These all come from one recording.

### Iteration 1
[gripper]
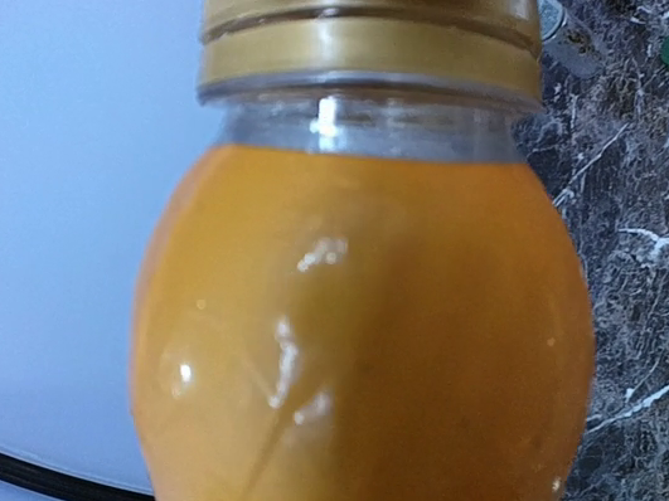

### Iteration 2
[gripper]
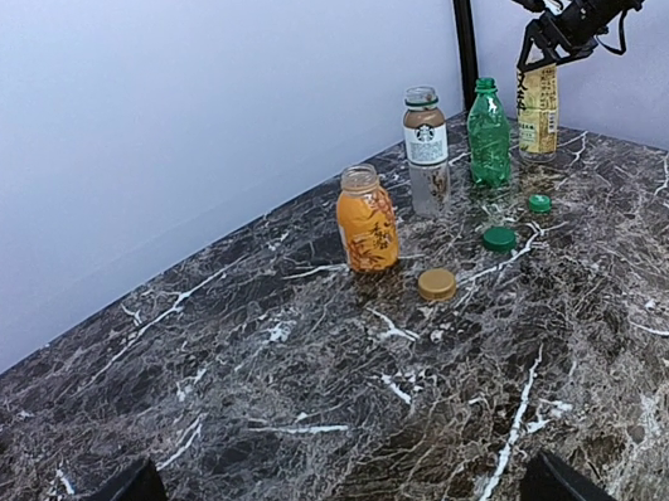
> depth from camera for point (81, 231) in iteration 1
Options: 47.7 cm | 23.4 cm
47.7 cm
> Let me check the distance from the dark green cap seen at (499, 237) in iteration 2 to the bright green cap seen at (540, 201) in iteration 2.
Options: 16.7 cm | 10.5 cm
10.5 cm
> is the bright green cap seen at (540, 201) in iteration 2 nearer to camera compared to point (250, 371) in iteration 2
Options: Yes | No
No
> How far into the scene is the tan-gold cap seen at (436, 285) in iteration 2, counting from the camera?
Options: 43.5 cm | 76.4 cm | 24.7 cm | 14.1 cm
43.5 cm
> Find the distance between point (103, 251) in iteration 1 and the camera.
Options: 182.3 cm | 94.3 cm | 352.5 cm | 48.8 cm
48.8 cm
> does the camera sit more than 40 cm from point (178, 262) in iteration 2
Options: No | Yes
Yes
